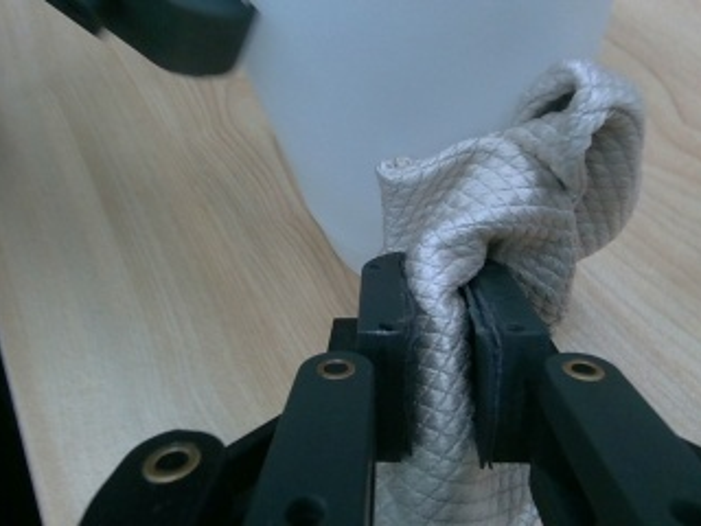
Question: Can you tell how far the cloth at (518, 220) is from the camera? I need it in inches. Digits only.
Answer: 3.4

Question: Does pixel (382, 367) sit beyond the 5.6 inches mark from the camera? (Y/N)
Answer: N

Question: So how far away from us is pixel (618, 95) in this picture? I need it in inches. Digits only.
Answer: 3.1

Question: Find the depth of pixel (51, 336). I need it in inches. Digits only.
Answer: 7.1

